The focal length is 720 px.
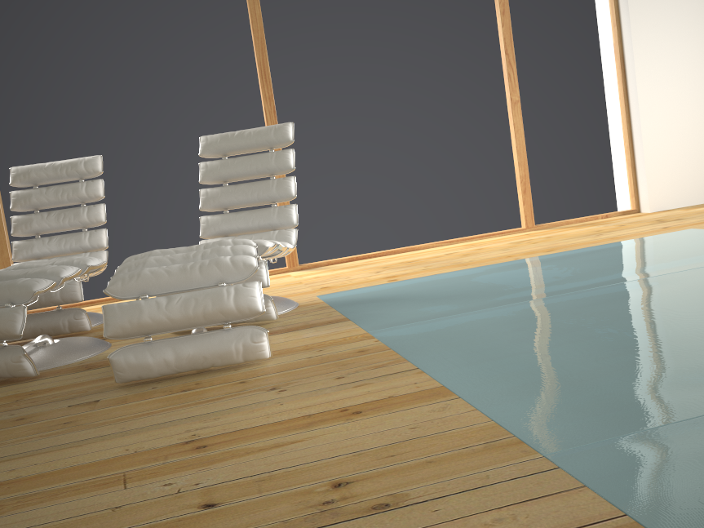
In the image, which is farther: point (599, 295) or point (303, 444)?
point (599, 295)

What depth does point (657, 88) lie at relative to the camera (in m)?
5.63

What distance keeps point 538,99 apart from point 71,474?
4677 mm

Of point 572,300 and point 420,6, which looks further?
point 420,6

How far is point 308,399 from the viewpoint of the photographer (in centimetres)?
215

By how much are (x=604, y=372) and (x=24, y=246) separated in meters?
3.51

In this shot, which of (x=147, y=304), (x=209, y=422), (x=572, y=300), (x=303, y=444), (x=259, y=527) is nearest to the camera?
(x=259, y=527)

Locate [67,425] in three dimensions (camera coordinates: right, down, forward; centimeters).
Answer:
(-87, 49, 223)

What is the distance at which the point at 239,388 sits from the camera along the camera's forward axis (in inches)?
93.1

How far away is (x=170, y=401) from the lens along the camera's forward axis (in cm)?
233

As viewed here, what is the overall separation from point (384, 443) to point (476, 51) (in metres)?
4.30

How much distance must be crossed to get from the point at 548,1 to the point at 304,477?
4.92m

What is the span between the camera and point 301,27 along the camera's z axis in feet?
16.7

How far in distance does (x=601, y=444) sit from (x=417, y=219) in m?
3.94

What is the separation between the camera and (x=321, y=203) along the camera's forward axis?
5231 mm

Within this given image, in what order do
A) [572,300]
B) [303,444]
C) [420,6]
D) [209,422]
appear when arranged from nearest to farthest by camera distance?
1. [303,444]
2. [209,422]
3. [572,300]
4. [420,6]

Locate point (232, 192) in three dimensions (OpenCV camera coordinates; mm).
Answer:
(-658, -395, 3961)

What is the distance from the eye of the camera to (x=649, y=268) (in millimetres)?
3397

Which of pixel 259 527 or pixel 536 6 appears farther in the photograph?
pixel 536 6

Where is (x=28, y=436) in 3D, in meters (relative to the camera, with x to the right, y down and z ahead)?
(-0.96, 0.51, 2.18)

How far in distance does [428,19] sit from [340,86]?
0.85m

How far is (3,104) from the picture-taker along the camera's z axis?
4679 mm

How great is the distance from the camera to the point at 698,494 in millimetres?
1279
